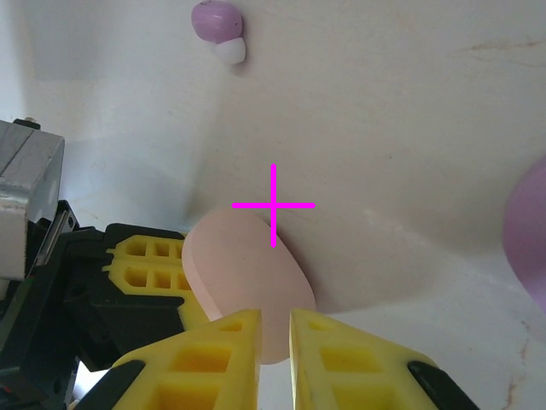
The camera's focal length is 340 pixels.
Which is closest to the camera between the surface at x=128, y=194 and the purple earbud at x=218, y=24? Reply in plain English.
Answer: The purple earbud at x=218, y=24 is closer.
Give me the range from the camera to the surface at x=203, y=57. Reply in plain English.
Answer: Around 152 mm.
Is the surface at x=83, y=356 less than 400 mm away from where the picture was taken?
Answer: yes
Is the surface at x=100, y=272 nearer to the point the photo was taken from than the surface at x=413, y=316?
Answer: no
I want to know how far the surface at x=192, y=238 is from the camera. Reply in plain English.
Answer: Estimated at 117 mm.
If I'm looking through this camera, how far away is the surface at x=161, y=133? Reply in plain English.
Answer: Approximately 190 mm.
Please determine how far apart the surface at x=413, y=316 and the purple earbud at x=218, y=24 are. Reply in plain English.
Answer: 131 mm or so.
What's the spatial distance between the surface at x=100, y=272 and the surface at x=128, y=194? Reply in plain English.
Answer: Approximately 99 mm.
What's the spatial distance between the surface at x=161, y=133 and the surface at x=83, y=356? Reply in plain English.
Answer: About 120 mm apart.
